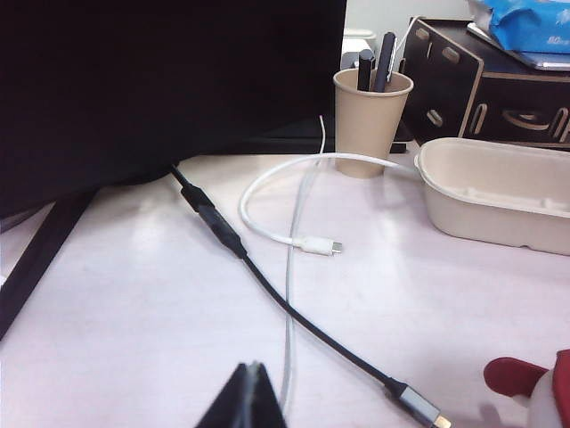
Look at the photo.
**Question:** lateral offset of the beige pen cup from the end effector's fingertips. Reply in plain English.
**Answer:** Should be 7.4 centimeters to the right.

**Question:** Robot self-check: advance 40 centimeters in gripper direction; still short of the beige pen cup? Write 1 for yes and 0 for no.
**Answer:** 0

